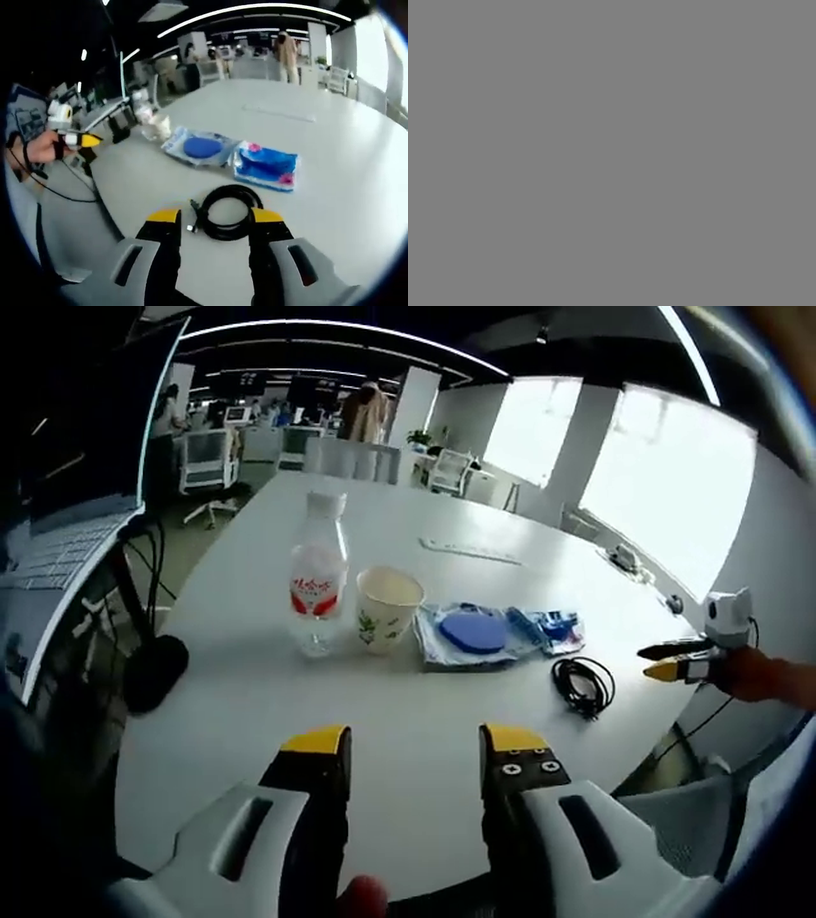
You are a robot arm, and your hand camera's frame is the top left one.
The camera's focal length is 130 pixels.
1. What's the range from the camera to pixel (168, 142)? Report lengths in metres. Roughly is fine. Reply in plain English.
Relative to the camera, pixel (168, 142) sits at a depth of 0.39 metres.
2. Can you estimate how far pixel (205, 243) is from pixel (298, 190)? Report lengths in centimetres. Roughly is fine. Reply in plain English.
The distance of pixel (298, 190) from pixel (205, 243) is about 19 centimetres.
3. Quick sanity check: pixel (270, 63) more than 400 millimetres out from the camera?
Yes.
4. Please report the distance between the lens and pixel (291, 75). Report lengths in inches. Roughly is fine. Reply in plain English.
Looking through the camera, pixel (291, 75) is about 79 inches away.
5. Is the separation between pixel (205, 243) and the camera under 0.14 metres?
No.
